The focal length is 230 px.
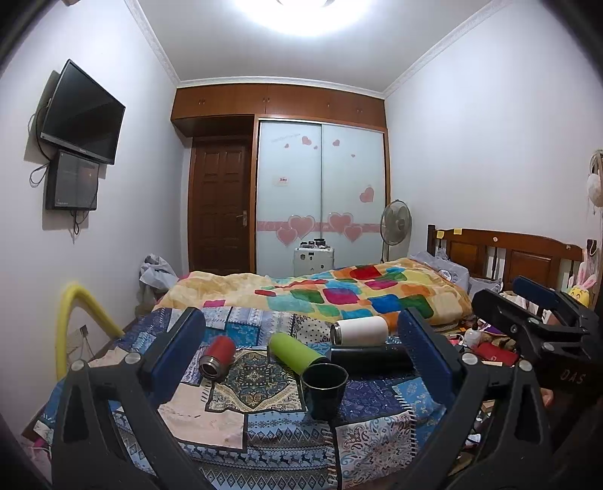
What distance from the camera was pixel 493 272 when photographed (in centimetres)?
111.4

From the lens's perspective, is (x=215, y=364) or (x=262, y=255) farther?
(x=262, y=255)

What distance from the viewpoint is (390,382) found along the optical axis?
0.393 m

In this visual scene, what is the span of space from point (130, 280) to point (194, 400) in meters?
1.663

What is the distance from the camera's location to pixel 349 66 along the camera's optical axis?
1881mm

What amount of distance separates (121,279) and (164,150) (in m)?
1.470

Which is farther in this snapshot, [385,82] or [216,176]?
[216,176]

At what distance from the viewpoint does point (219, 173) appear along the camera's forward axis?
2828mm

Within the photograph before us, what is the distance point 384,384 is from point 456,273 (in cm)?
115.2

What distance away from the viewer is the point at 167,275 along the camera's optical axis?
1.755 m

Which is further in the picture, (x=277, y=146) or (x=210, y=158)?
(x=210, y=158)

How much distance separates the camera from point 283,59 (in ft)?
5.912

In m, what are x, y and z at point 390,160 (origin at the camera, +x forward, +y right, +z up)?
(2.470, 1.037, 0.966)

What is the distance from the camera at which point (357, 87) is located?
2308 mm

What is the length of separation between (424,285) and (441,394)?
122.0cm

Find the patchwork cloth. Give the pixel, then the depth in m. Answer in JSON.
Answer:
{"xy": [264, 422], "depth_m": 0.288}

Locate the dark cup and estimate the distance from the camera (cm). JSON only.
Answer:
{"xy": [323, 389], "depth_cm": 27.8}

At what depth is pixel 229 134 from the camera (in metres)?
2.743

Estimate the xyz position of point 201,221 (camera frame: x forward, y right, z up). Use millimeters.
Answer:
(2852, -1331, 279)
